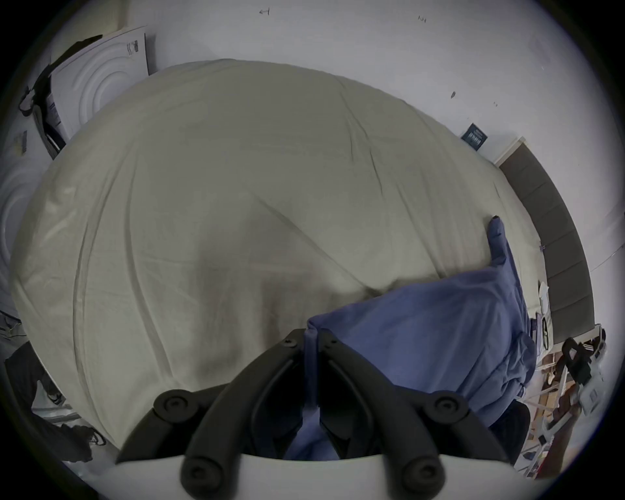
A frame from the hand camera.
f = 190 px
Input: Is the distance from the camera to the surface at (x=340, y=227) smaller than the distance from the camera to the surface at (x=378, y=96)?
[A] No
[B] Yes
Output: B
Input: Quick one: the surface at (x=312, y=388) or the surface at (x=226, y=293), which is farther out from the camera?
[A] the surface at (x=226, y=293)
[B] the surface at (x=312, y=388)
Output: A
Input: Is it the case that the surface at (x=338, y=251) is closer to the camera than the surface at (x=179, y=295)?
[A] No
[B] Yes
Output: A
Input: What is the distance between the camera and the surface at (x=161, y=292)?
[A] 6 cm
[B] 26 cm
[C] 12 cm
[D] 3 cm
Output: C
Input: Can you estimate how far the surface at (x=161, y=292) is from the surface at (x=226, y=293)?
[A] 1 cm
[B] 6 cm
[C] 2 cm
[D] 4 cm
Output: B
